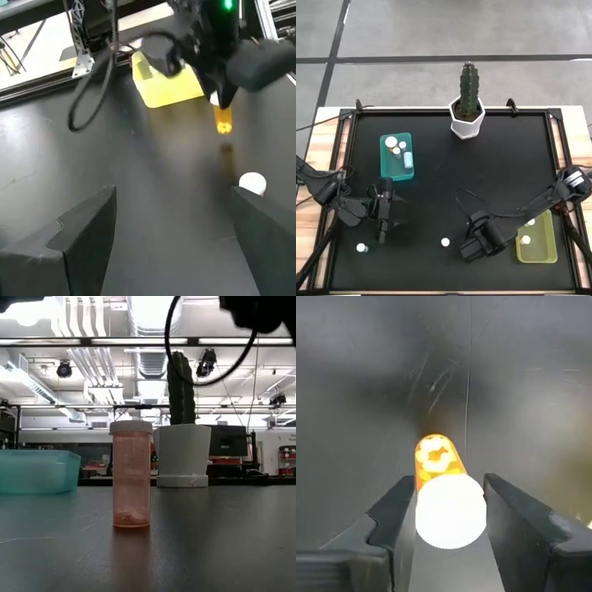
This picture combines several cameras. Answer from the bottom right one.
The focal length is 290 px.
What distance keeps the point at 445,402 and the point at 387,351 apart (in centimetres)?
4.4

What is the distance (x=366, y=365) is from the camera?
0.534 ft

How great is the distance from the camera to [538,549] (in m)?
0.066

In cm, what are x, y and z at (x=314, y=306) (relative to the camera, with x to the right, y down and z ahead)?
(-7.0, -7.4, 15.1)

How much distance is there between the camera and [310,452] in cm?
17.8

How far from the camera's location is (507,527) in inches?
3.28

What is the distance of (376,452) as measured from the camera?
7.11 inches

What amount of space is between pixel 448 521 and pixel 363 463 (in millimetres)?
97

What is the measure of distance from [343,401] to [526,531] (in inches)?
5.27

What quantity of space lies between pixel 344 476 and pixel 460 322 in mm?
118

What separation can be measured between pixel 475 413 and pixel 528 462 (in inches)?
1.88

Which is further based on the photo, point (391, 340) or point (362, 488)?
point (362, 488)

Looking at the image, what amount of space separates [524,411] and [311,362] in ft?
0.416

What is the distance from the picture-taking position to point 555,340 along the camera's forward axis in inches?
6.44

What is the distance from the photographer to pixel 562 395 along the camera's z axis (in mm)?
174

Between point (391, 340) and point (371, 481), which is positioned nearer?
point (391, 340)

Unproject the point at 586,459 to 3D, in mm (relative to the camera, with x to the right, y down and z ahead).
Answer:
(90, 9, 189)

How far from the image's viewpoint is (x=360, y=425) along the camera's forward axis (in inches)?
6.86

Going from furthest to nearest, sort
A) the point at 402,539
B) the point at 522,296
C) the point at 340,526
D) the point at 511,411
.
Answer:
1. the point at 340,526
2. the point at 511,411
3. the point at 522,296
4. the point at 402,539

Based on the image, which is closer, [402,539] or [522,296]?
[402,539]

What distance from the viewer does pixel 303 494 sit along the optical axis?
0.188 m

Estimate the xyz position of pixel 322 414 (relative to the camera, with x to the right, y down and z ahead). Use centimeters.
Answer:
(-7.3, -1.8, 17.0)

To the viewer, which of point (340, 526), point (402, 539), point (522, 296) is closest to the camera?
point (402, 539)
